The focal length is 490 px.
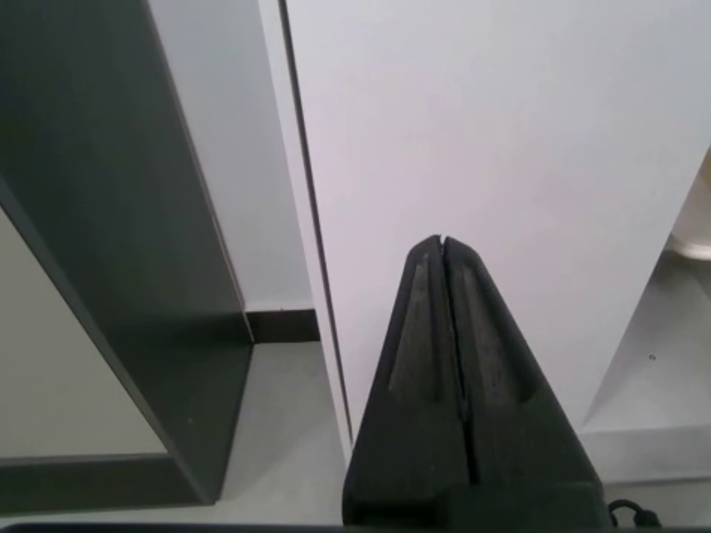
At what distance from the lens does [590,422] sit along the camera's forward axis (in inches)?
19.83

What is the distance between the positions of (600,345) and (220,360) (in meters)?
0.46

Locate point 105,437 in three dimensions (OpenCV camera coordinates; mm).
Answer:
(-244, 169, 500)

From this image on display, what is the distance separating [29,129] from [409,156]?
245mm

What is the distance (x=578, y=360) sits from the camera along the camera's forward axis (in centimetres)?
41.1

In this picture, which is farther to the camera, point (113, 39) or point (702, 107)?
point (113, 39)

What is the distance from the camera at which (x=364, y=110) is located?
0.27 m

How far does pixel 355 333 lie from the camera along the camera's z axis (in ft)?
1.27

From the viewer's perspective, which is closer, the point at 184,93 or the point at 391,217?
the point at 391,217

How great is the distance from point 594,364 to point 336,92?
324mm

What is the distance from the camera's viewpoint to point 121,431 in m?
0.49

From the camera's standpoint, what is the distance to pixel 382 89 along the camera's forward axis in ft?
0.84

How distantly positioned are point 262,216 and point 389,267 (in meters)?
0.35

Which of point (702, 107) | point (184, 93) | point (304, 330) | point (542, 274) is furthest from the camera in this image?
point (304, 330)

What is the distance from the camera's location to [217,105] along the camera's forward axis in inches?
21.79

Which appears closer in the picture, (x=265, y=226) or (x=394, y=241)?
(x=394, y=241)

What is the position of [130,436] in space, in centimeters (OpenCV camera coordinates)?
(-21.9, 16.7, 49.8)

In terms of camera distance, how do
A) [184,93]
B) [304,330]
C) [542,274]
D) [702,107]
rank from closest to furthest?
1. [702,107]
2. [542,274]
3. [184,93]
4. [304,330]

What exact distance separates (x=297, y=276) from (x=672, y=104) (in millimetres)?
536

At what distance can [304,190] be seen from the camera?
30.1cm

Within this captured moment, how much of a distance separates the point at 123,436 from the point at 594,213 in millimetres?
474

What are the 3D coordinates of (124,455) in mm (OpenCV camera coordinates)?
(-235, 195, 521)

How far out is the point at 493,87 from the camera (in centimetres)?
25.5
